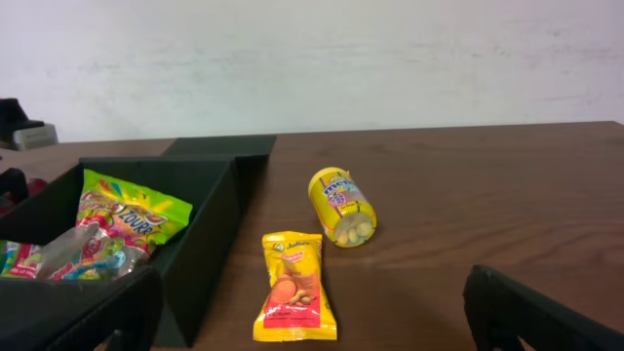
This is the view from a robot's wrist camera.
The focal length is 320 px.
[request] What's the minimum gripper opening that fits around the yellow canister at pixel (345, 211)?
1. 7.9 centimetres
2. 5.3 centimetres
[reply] 2
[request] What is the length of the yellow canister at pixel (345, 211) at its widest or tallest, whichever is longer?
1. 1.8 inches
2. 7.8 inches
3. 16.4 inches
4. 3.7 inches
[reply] 4
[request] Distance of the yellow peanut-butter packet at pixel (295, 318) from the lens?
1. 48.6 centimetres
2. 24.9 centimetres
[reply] 2
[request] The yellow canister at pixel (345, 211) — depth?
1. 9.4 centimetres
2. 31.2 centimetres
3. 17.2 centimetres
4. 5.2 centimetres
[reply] 2
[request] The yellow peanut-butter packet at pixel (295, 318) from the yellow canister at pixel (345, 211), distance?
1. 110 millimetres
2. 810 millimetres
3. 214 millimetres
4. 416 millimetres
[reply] 1
